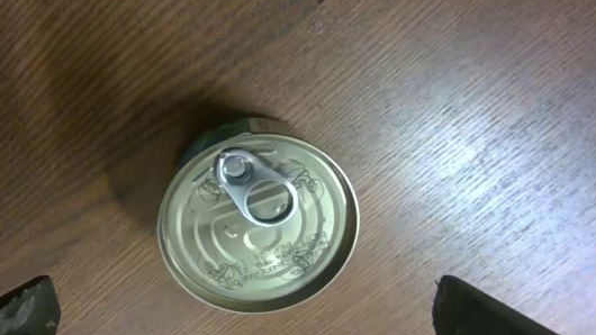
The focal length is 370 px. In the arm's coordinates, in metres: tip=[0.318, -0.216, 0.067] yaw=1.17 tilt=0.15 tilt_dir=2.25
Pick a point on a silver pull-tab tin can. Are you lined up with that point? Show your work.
Silver pull-tab tin can: pixel (258, 225)
Where the gripper would land: (240, 219)
Gap right in the picture ~ 0.007 m
Gap up in the picture ~ -0.004 m
Picture right, in the arm's axes = (cos(yaw), sin(yaw)) = (cos(1.17), sin(1.17)) = (0.390, 0.921)
Picture up, in the arm's axes = (-sin(yaw), cos(yaw)) = (-0.921, 0.390)
Move = gap right * picture right + gap up * picture up = 0.007 * (0.390, 0.921) + (-0.004) * (-0.921, 0.390) = (0.006, 0.005) m
Goal = tip + move = (0.318, -0.216) + (0.006, 0.005) = (0.324, -0.211) m
Distance to move = sqrt(0.006**2 + 0.005**2) = 0.008 m
Lined up (within 0.02 m)? 0.008 < 0.02, so yes
